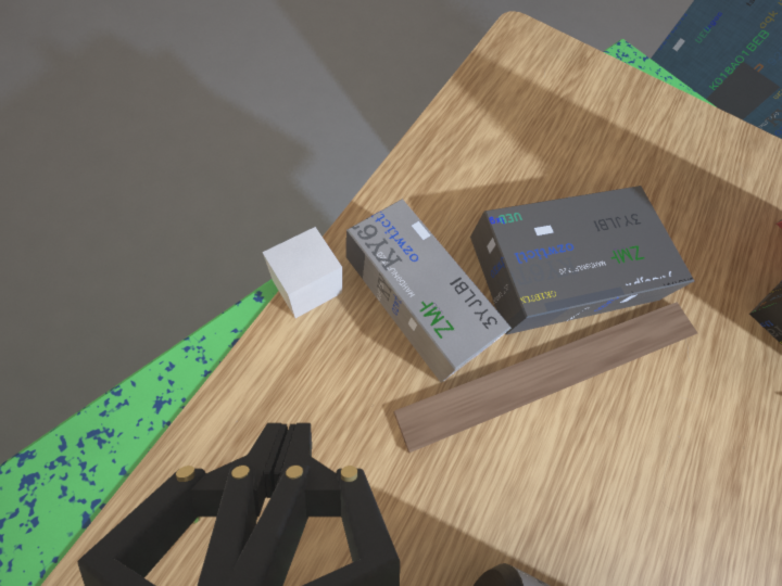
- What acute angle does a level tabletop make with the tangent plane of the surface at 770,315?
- 90 degrees
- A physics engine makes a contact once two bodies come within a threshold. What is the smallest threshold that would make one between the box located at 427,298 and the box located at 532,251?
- 1 cm
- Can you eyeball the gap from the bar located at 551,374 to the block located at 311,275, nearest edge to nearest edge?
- 7 cm
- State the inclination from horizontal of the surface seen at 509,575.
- 80 degrees
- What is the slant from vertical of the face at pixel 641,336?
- 90 degrees
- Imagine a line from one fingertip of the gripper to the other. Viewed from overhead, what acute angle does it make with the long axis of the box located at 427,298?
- 54 degrees
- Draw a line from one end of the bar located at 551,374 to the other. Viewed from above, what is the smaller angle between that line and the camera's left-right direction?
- 21 degrees
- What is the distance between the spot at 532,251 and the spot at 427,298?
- 7 cm
